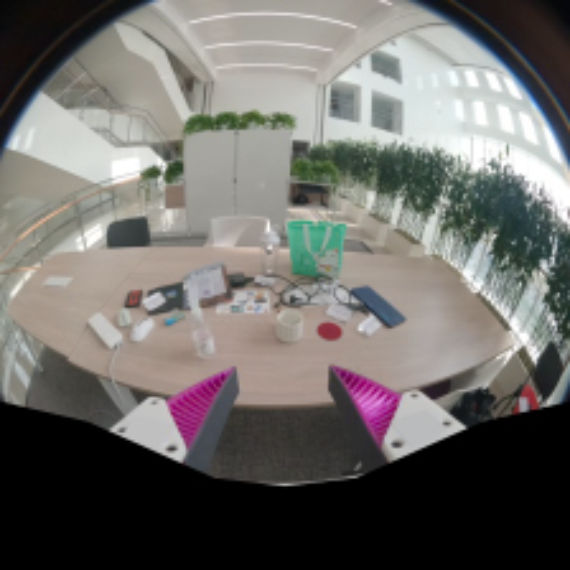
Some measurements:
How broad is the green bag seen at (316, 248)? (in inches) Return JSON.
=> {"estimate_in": 9.2}
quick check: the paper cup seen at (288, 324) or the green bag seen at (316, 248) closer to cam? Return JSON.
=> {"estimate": "paper cup"}
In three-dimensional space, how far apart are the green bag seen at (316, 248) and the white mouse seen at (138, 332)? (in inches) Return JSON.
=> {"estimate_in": 31.8}
